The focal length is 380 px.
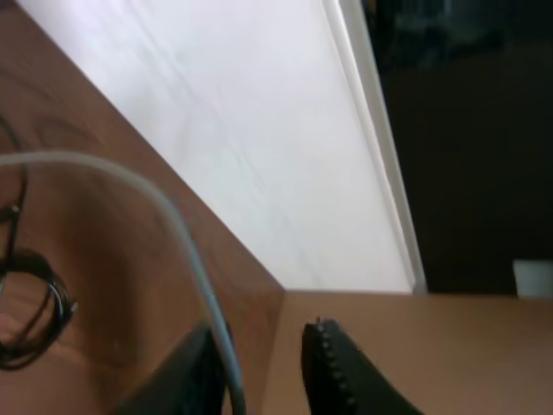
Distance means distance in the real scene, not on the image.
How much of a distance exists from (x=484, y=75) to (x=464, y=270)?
0.62 metres

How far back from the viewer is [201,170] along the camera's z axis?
2.197ft

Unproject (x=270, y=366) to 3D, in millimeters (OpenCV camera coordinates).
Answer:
(-18, 423, 998)

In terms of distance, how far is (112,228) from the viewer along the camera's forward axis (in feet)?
1.83

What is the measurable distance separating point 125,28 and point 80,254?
30.0 cm

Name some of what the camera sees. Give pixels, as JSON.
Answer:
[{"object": "coiled thin black cable", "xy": [57, 314]}]

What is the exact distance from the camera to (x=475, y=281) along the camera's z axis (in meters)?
0.88

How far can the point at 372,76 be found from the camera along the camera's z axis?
0.47 meters

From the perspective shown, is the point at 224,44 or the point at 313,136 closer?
the point at 224,44

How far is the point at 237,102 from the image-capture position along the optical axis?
514mm

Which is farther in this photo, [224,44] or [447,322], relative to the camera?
[447,322]

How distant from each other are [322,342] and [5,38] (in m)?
0.53

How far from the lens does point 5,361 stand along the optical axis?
16.31 inches

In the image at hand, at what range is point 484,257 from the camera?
871 millimetres

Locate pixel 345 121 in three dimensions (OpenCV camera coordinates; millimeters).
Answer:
(92, -116, 509)

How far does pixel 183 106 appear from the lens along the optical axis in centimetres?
54.3

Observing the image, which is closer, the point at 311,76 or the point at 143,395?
the point at 143,395

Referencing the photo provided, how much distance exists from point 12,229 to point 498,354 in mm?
906
